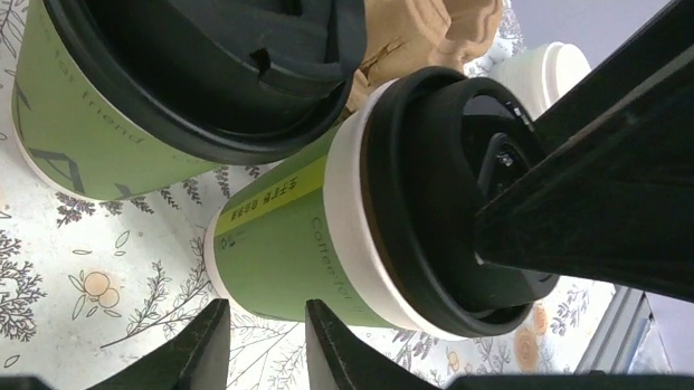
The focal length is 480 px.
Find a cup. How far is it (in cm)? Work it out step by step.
Location: (344, 231)
Endpoints: (373, 325), (402, 78)
Apparent size = sqrt((402 - 373)^2 + (325 - 78)^2) = 249 px
True size: about 7.7 cm
Distance = focal length * true size / apparent size = 480 * 7.7 / 249 = 14.8 cm
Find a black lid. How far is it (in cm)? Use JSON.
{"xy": [219, 51], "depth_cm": 9.3}
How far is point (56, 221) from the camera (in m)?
0.188
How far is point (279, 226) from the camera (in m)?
0.170
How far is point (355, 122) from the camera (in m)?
0.144
